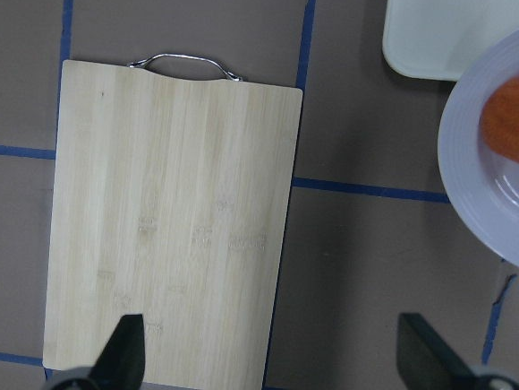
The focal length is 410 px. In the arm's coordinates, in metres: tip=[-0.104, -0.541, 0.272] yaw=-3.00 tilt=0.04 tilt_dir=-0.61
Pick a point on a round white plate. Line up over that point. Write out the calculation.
Round white plate: at (480, 178)
Going straight down, the gripper lands at: (256, 208)
Error right in the picture ≈ 0.194 m
Error up in the picture ≈ 0.034 m
Picture right, in the arm's axes = (cos(yaw), sin(yaw)) = (cos(-3.00), sin(-3.00)) = (-0.990, -0.141)
Picture up, in the arm's axes = (-sin(yaw), cos(yaw)) = (0.141, -0.990)
Move = error right * picture right + error up * picture up = 0.194 * (-0.990, -0.141) + 0.034 * (0.141, -0.990) = (-0.187, -0.061) m
New position = tip + move = (-0.104, -0.541) + (-0.187, -0.061) = (-0.291, -0.602) m
Length of the move = sqrt((-0.187)^2 + (-0.061)^2) = 0.197 m
Lined up before moving (within 0.02 m)? 0.197 >= 0.02, so no
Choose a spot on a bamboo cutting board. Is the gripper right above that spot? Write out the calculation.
Bamboo cutting board: at (174, 168)
Going straight down, the gripper lands at: (256, 208)
Error right in the picture ≈ -0.084 m
Error up in the picture ≈ 0.044 m
Picture right, in the arm's axes = (cos(yaw), sin(yaw)) = (cos(-3.00), sin(-3.00)) = (-0.990, -0.141)
Picture up, in the arm's axes = (-sin(yaw), cos(yaw)) = (0.141, -0.990)
Move = error right * picture right + error up * picture up = -0.084 * (-0.990, -0.141) + 0.044 * (0.141, -0.990) = (0.089, -0.032) m
New position = tip + move = (-0.104, -0.541) + (0.089, -0.032) = (-0.015, -0.573) m
Length of the move = sqrt(0.089^2 + (-0.032)^2) = 0.095 m
Lined up (within 0.02 m)? 0.095 >= 0.02, so no
